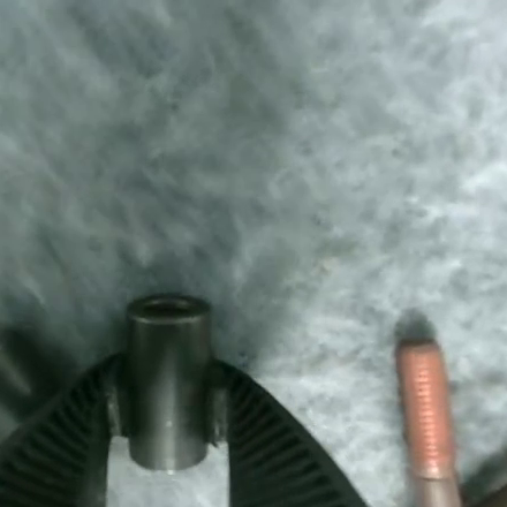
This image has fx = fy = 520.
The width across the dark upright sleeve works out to 0.02 m.
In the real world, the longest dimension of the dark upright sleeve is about 0.04 m.
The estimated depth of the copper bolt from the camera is 0.11 m.
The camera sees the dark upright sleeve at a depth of 0.10 m.
